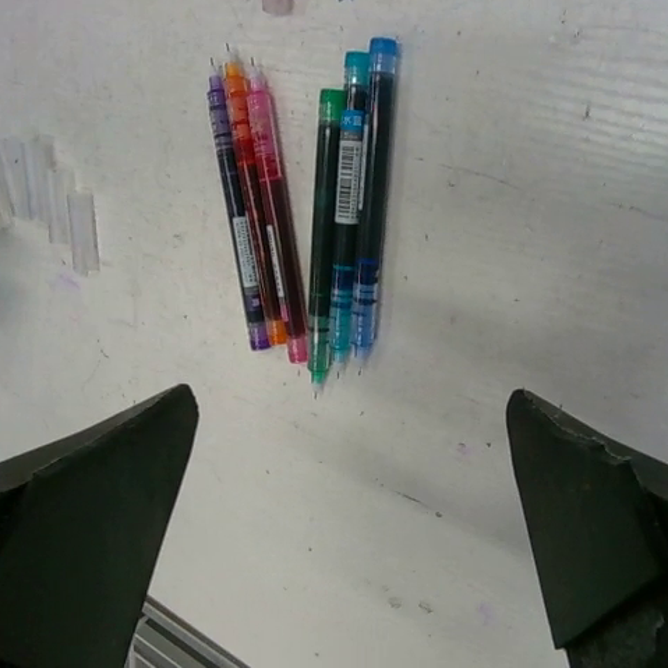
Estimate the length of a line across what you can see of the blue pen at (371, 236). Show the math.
Physical size ≈ 12.1 cm
Edge pixels: (363, 364), (385, 37)
Size in the image = √((385 − 363)² + (364 − 37)²) = 328 px
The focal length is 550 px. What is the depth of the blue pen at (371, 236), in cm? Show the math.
Distance = focal length × physical size / size in the image = 550 × 12.1 / 328 = 20.3 cm
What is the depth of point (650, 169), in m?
0.162
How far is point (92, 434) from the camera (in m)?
0.108
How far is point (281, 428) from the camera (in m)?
0.258
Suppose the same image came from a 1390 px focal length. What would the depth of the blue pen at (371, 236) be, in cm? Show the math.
Distance = focal length × physical size / size in the image = 1390 × 12.1 / 328 = 51.3 cm
